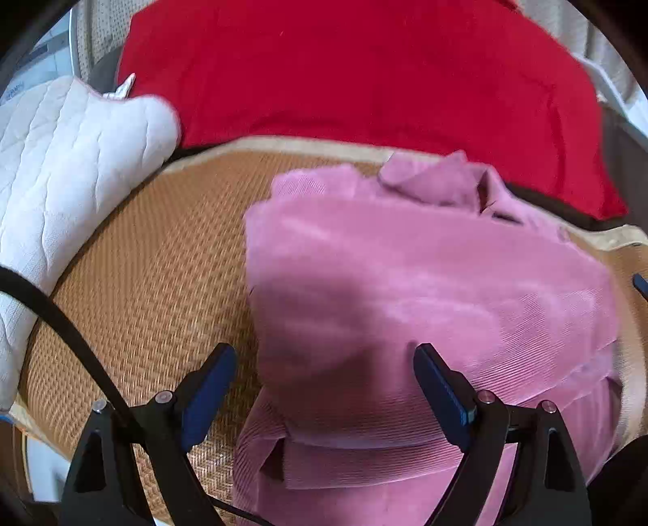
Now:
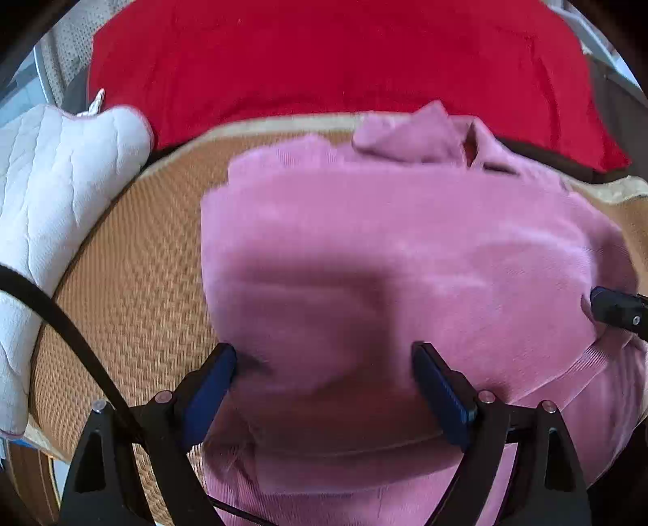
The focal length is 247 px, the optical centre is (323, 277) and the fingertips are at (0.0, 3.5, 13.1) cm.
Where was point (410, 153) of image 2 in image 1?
[432, 196]
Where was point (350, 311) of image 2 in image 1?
[373, 326]
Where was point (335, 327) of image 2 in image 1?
[361, 335]
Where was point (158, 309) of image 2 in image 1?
[175, 306]
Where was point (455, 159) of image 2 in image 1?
[469, 205]
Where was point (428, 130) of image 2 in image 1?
[449, 177]
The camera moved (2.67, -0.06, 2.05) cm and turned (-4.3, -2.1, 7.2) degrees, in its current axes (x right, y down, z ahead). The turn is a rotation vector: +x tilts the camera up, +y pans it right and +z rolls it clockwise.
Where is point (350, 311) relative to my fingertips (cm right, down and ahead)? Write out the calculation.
Match in image 1: (373, 326)
Lens distortion: small
Without the rotation = (373, 326) rotated by (4.3, 2.1, -7.2) degrees = (386, 300)
Parallax in x = 386 − 350 = 36 px
Pixels from centre = 386 − 323 = 63 px
Depth = (focal length × move right − pixels from centre × move ahead) / parallax = (247 × 2.67 − 63 × 2.05) / 36 = (659.49 − 129.15) / 36 = 530.34 / 36 = 14.7 cm
Right of the camera = (x − centre x) × depth / focal length = (350 − 323) × 14.7 / 247 = 1.6 cm
Down from the camera = (y − centre y) × depth / focal length = (311 − 277) × 14.7 / 247 = 2.0 cm
From the fingertips = (right, down, depth) − fingertips = (1.6, 2.0, 14.7) − (0.0, 3.5, 13.1) = (1.6, -1.5, 1.6) cm
If I closed now, would that point be between the fingertips? no
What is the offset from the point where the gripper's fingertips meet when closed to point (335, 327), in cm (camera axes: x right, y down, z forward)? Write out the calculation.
Match in image 1: (361, 335)
Lens distortion: small
Without the rotation = (361, 335) rotated by (4.3, 2.1, -7.2) degrees = (375, 310)
Parallax in x = 375 − 335 = 40 px
Pixels from centre = 375 − 323 = 52 px
Depth = (focal length × move right − pixels from centre × move ahead) / parallax = (247 × 2.67 − 52 × 2.05) / 40 = (659.49 − 106.6) / 40 = 552.89 / 40 = 13.8 cm
Right of the camera = (x − centre x) × depth / focal length = (335 − 323) × 13.8 / 247 = 0.7 cm
Down from the camera = (y − centre y) × depth / focal length = (327 − 277) × 13.8 / 247 = 2.8 cm
From the fingertips = (right, down, depth) − fingertips = (0.7, 2.8, 13.8) − (0.0, 3.5, 13.1) = (0.7, -0.7, 0.7) cm
If I closed now, would that point be between the fingertips? maybe
